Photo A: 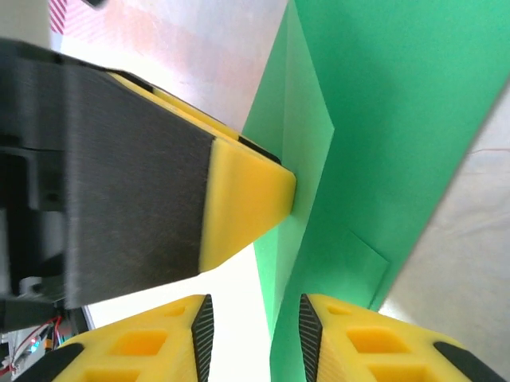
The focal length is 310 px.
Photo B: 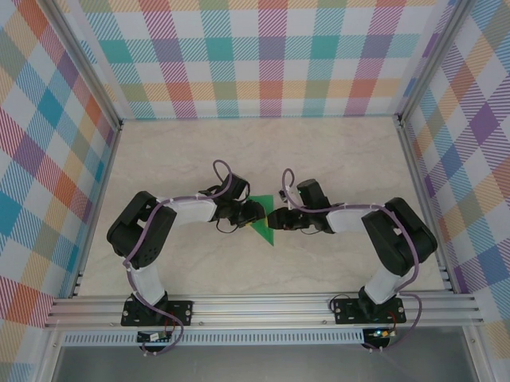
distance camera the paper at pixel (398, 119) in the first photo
The distance from the camera to the paper at pixel (398, 119) in the first photo comes out to 100 mm.
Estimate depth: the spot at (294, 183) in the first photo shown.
From the lens, the spot at (294, 183) in the first photo shown is about 103 mm away.
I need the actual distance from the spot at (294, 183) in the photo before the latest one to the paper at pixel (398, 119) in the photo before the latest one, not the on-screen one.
The distance of the spot at (294, 183) in the photo before the latest one from the paper at pixel (398, 119) in the photo before the latest one is about 39 mm.
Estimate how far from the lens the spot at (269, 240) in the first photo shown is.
The spot at (269, 240) in the first photo shown appears at a camera distance of 138 mm.
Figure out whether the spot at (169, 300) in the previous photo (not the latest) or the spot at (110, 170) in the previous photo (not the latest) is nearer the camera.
Comparing the spot at (110, 170) in the previous photo (not the latest) and the spot at (169, 300) in the previous photo (not the latest), the smaller distance from the camera belongs to the spot at (110, 170) in the previous photo (not the latest).
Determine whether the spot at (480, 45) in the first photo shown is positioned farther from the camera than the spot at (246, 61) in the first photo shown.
no
